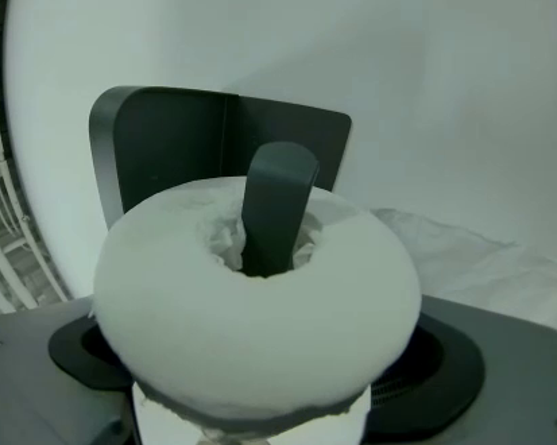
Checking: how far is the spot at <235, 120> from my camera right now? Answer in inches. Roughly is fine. Roughly 4 inches.
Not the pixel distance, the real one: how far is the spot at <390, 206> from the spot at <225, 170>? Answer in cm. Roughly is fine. Roughly 11 centimetres.
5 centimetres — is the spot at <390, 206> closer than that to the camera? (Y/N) N.
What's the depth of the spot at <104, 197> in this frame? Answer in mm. Roughly 68 millimetres.
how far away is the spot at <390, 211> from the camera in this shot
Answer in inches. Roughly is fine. Roughly 5 inches.
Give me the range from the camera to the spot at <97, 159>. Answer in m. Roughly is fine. Roughly 0.06 metres.
